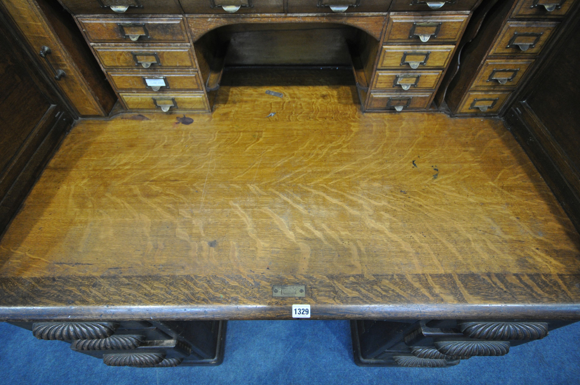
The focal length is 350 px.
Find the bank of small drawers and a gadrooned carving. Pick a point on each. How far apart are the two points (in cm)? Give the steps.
Bank of small drawers: at (414, 58), depth ≈ 81.3 cm
Gadrooned carving: at (505, 331), depth ≈ 68.8 cm
Offset across the image ≈ 59.4 cm
Depth offset = 81.3 − 68.8 = 12.5 cm
Straight-line distance = √(offset across the image² + depth offset²) = √(59.4² + 12.5²) = 60.7 cm
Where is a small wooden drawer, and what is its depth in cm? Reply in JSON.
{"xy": [134, 29], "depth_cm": 75.0}
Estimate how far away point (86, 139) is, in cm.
87.6
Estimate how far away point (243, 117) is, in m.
0.935
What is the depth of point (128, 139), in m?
0.879
